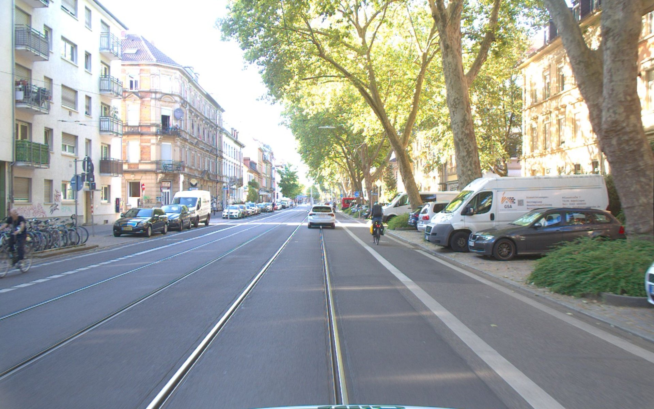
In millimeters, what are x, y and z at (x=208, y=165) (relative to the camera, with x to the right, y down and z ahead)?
(-16885, -4664, 74809)

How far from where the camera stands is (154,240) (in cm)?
2594

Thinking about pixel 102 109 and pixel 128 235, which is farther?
pixel 102 109

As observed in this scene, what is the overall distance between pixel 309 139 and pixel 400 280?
53352 millimetres

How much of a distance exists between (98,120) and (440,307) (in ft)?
114

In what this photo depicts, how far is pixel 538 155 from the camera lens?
42.9m

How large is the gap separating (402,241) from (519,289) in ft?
43.7

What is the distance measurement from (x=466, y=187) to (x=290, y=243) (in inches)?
269

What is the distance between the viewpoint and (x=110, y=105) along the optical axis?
39.7 meters

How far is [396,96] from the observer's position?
38900 mm

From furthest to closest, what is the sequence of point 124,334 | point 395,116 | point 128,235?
point 395,116 → point 128,235 → point 124,334

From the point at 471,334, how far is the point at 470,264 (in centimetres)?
838

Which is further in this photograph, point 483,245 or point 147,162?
point 147,162

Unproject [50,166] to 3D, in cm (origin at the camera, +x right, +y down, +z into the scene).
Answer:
(-1575, -185, 3073)

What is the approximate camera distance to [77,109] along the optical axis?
113 ft

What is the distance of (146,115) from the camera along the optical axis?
5659 centimetres

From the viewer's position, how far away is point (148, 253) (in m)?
18.3

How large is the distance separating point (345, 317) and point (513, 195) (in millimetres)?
12512

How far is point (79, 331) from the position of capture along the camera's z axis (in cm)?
678

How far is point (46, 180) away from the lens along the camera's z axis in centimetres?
3039

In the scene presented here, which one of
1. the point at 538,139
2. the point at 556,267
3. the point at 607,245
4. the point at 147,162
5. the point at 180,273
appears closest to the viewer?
the point at 607,245

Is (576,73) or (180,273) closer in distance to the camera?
(576,73)

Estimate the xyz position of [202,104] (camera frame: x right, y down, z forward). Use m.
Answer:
(-16.91, -12.03, 71.59)
